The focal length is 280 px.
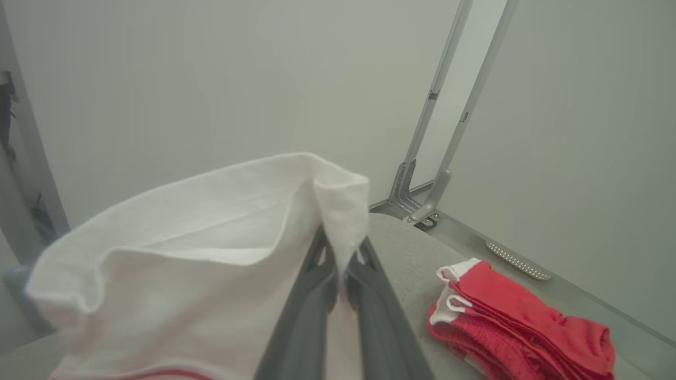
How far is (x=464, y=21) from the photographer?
87.3cm

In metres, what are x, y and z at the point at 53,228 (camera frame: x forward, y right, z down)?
(0.409, -0.424, 0.056)

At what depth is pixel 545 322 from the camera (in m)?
0.26

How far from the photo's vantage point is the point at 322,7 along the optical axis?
549 millimetres

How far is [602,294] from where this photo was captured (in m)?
0.76

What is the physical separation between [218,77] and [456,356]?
511mm

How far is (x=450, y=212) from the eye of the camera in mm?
1029

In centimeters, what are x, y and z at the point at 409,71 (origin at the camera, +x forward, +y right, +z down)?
(82.7, 20.5, -34.1)

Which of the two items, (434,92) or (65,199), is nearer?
(65,199)

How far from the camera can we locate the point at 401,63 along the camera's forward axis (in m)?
0.79

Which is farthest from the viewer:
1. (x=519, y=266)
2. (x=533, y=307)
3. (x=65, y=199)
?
(x=519, y=266)

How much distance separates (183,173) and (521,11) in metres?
0.95

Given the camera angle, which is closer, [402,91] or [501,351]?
[501,351]

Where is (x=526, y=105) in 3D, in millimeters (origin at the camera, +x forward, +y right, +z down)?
(810, 547, -247)

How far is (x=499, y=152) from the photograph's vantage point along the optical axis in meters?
0.88

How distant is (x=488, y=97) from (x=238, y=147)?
76.1 cm

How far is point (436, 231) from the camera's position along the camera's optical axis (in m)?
1.08

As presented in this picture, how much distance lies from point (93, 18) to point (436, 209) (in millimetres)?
1022

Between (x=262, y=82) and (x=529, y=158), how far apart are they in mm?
776

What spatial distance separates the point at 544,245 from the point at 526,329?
80.6 cm

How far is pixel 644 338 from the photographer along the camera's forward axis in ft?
2.30

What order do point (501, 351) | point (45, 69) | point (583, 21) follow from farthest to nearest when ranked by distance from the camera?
point (583, 21) > point (45, 69) > point (501, 351)
